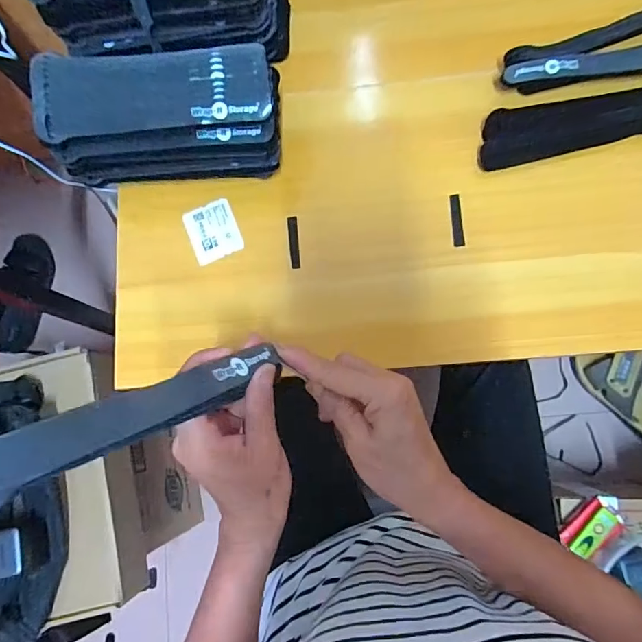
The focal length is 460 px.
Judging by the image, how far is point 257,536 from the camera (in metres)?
0.279

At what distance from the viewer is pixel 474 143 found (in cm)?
46.1

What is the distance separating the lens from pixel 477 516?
0.287 meters

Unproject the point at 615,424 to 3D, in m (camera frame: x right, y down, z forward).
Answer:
(0.556, 0.195, 0.835)

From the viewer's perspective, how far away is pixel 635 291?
420 mm

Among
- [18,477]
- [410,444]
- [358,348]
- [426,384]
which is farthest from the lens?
[426,384]

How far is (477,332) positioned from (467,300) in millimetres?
31

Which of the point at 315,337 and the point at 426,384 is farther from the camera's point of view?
the point at 426,384

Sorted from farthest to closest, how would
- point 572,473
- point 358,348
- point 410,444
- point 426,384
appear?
point 572,473
point 426,384
point 358,348
point 410,444

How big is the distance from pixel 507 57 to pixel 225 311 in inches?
14.61

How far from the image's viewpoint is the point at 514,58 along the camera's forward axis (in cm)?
44.9

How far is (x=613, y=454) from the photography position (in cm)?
83.0

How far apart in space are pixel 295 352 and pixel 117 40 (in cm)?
37.5

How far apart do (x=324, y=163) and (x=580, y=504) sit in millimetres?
608

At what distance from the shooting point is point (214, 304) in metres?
0.457

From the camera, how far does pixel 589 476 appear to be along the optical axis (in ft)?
2.742

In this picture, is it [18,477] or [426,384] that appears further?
[426,384]

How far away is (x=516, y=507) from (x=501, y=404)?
0.119 m

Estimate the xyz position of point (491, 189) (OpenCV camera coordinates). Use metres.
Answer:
(0.170, -0.130, 0.455)

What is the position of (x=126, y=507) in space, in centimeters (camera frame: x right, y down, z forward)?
(-25.4, 24.6, 59.4)

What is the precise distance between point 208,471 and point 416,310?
0.802ft

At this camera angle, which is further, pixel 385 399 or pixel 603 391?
pixel 603 391

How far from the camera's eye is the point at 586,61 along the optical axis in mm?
435
